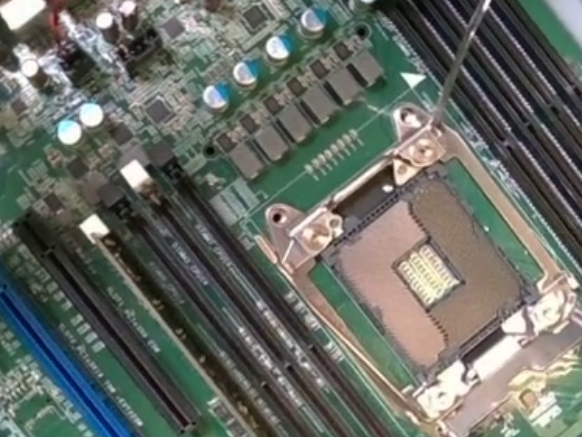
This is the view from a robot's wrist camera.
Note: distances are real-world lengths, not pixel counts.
Query: What's the spatial distance between pixel [539, 162] and pixel [517, 304]?
Result: ~5.0 cm
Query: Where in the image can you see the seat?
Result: Seat not visible
Query: Please tell me the depth of the empty CPU socket at [434, 274] as seen from the camera.
Result: ~22.0 cm
Query: I'm trying to tell which is farther from the camera, pixel [517, 142] or pixel [171, 150].
Result: Pixel [517, 142]
